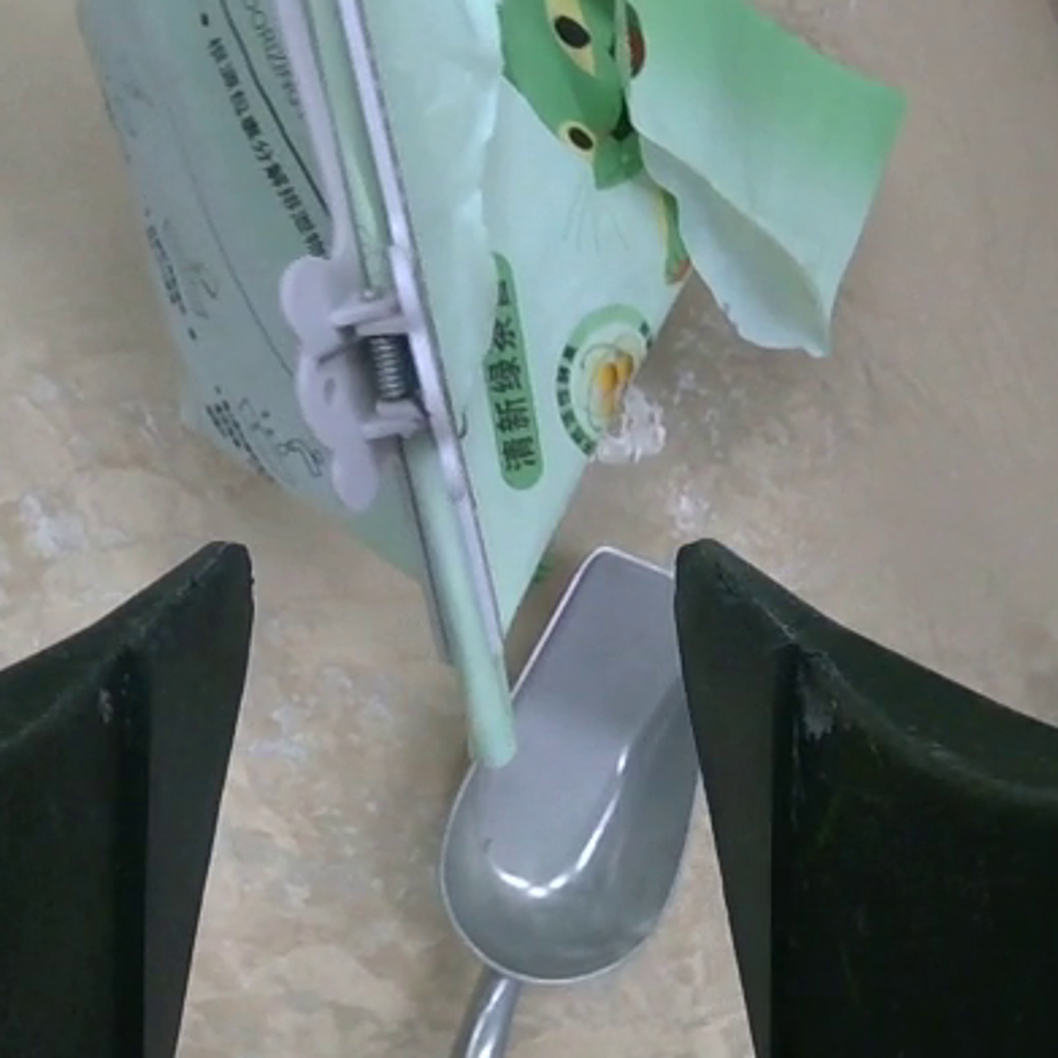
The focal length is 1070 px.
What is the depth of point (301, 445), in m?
0.259
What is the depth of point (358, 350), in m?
0.182
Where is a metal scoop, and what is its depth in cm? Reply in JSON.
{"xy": [564, 851], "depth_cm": 37.7}
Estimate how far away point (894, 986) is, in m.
0.075
